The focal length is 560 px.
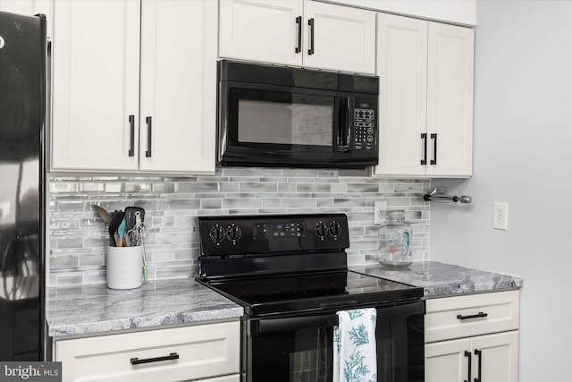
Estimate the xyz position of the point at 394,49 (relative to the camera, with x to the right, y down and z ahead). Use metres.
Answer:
(0.49, -0.64, 2.52)

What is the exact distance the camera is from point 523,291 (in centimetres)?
244

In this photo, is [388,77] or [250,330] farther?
[388,77]

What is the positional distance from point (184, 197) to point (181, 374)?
847 mm

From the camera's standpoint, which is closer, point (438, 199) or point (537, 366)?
point (537, 366)

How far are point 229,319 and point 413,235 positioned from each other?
141 cm

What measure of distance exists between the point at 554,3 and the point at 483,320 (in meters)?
1.36

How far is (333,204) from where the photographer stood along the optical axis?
2.76 meters

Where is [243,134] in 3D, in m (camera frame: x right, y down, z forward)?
(-0.17, -0.22, 2.17)

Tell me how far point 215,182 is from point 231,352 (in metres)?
0.85

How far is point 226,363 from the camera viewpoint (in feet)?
6.11

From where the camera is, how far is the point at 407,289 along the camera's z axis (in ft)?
7.04

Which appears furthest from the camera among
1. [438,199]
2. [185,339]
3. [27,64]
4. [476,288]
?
[438,199]

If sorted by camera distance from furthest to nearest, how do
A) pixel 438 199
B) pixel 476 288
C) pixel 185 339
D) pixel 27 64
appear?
pixel 438 199 → pixel 476 288 → pixel 185 339 → pixel 27 64

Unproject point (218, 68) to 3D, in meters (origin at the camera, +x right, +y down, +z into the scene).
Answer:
(-0.26, -0.47, 2.16)

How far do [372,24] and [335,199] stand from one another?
2.76ft

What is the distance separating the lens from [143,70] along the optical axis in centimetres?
204

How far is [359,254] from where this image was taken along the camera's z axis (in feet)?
9.27

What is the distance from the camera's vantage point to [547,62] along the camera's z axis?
2330mm

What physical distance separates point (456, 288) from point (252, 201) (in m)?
0.96

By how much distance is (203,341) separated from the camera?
1839 millimetres

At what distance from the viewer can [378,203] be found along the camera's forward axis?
286 cm

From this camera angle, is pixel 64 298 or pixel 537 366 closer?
pixel 64 298
